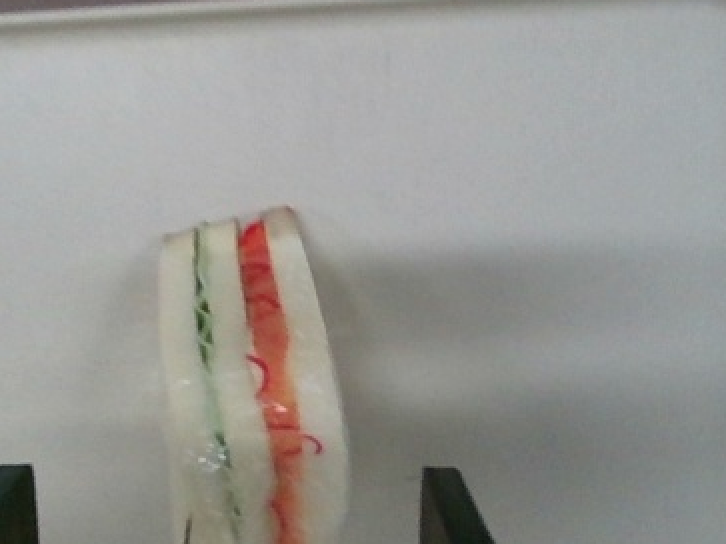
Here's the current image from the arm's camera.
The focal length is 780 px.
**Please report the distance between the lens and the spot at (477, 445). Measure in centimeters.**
29.0 cm

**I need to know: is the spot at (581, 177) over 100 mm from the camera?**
Yes

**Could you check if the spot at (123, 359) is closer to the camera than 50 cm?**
Yes

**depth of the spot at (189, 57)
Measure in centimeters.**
25.4 cm

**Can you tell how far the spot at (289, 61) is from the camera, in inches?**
10.2 in

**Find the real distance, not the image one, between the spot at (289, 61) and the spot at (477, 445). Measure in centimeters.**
15.3 cm

